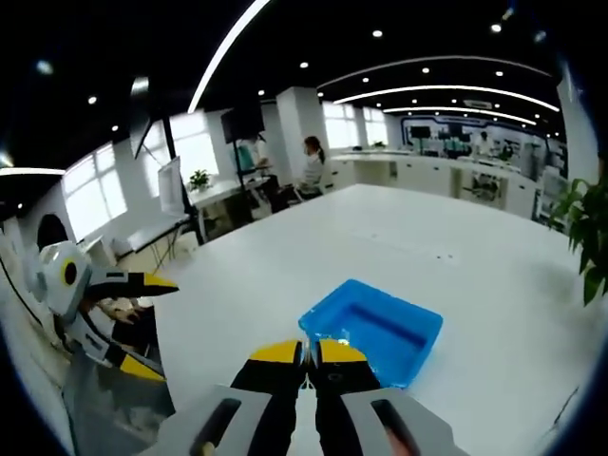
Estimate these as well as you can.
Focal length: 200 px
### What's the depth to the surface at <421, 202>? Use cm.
Roughly 73 centimeters.

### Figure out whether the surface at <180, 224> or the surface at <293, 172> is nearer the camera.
The surface at <180, 224> is closer to the camera.

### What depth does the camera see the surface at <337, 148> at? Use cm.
About 521 centimeters.

